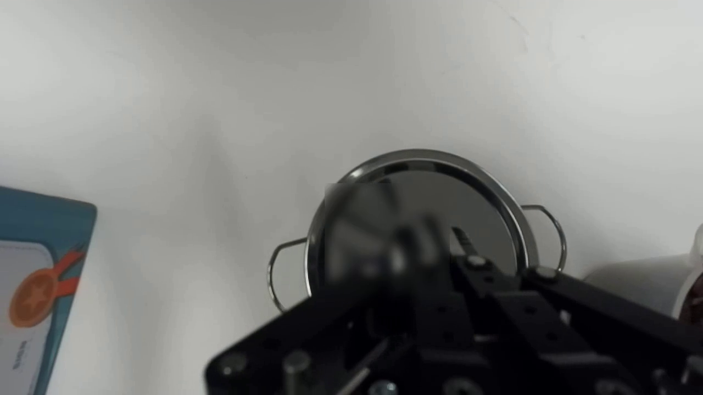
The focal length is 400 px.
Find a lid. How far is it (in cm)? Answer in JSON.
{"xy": [413, 185], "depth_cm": 19.4}
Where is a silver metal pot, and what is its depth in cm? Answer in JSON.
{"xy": [430, 161], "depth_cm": 19.2}
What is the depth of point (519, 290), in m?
0.115
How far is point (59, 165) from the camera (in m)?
0.247
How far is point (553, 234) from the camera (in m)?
0.240
